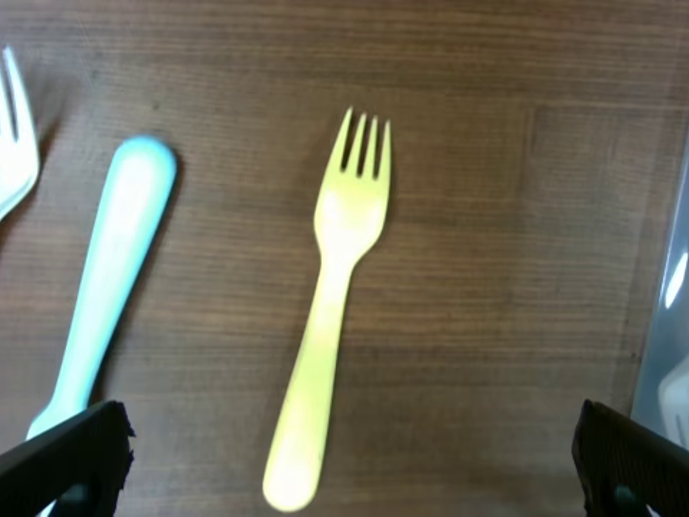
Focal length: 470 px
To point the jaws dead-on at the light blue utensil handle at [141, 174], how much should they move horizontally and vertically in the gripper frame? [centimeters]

Left 7.8 cm / up 2.5 cm

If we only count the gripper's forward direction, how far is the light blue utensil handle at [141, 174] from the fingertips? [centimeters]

9.7 cm

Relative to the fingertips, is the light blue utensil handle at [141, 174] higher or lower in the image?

Higher

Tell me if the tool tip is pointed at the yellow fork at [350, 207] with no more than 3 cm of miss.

Yes

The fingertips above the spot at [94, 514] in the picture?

Yes

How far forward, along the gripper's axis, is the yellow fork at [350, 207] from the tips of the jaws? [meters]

0.099 m

